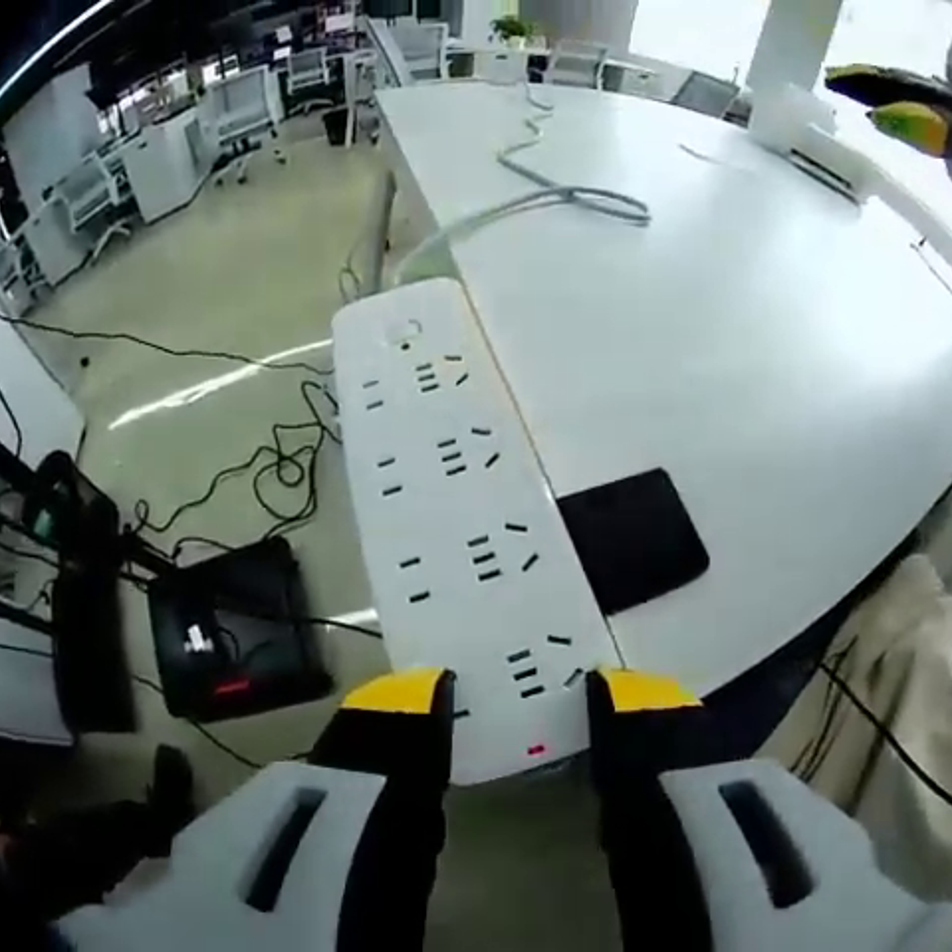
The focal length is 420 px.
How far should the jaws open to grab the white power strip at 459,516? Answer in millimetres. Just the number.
73
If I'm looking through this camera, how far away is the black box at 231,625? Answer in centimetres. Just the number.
72.1
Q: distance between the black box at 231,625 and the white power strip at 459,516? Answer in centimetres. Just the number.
88.4
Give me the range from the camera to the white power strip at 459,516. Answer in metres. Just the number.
0.149
